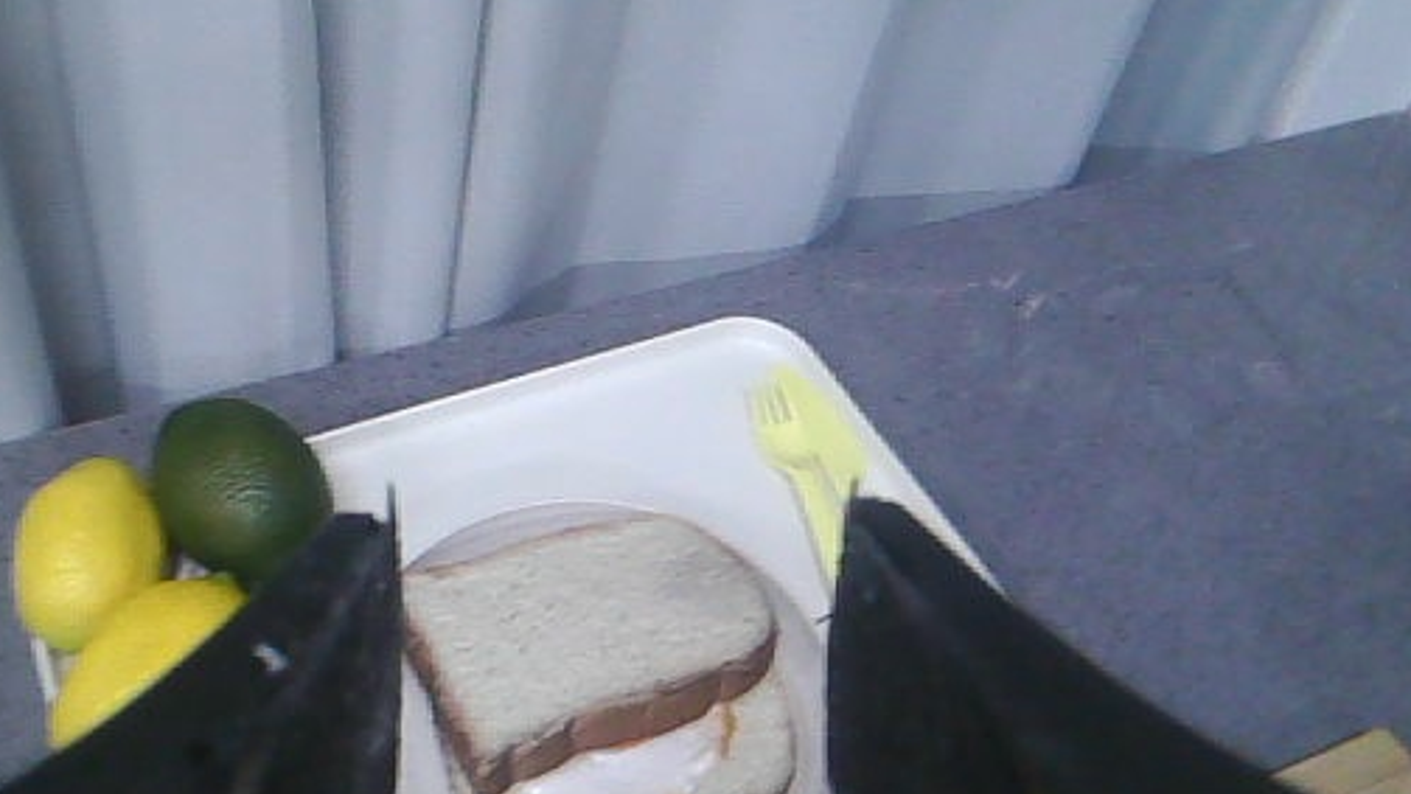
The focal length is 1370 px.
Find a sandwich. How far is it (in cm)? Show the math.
Location: (593, 657)
Endpoints: (444, 741), (776, 646)
Size in the image = √((776 - 444)² + (741 - 646)²) = 345 px
Actual size ≈ 12.8 cm
Depth = focal length × actual size / size in the image = 1370 × 12.8 / 345 = 50.8 cm
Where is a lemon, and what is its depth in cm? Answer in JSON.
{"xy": [88, 531], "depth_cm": 52.1}
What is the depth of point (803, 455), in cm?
65.0
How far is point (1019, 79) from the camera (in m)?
0.755
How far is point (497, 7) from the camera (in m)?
0.566
